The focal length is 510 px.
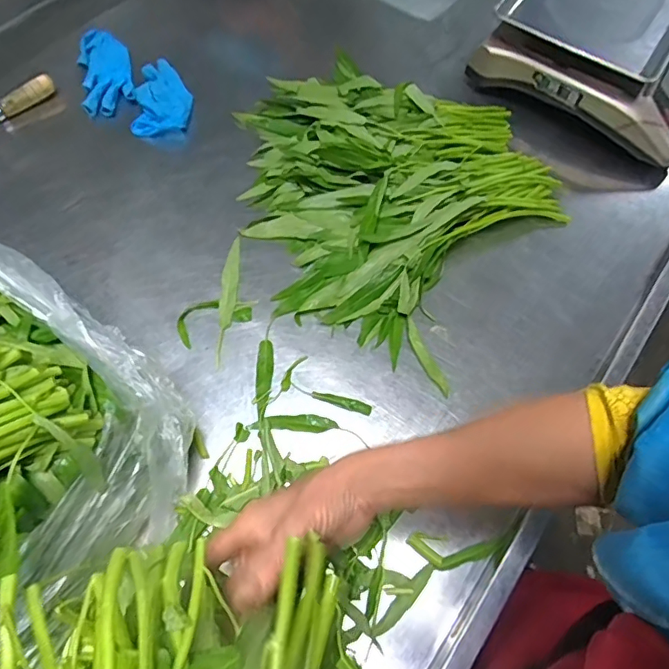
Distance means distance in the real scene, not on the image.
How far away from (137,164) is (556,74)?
0.608m

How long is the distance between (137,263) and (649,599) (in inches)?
24.47

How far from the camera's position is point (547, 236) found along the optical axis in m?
0.705

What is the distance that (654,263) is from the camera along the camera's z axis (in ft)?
2.273

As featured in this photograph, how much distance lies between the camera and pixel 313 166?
672mm

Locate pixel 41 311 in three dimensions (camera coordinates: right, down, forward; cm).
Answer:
(-25.2, -2.0, 44.1)

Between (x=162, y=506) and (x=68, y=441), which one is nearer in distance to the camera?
(x=68, y=441)

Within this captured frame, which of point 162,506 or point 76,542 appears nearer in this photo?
point 76,542

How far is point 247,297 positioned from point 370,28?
0.578 metres

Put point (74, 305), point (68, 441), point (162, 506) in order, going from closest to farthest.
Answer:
point (68, 441), point (162, 506), point (74, 305)

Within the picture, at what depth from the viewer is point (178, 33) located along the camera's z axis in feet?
2.779

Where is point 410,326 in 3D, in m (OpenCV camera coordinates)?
(0.093, -0.010, 0.626)

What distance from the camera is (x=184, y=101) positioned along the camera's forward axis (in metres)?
0.746

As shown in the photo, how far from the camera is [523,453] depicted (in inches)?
13.28

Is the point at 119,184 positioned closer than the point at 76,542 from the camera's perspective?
No

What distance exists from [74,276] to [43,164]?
19.6 centimetres

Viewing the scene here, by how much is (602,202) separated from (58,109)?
2.675ft

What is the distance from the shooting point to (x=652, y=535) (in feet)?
0.807

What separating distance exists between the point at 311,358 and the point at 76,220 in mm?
367

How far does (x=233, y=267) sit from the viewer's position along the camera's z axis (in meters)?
0.655

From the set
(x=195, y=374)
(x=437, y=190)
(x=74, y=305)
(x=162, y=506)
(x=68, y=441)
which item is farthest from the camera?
(x=437, y=190)

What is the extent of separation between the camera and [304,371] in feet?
1.979

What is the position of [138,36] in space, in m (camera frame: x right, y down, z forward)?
(-0.321, -0.488, 0.838)
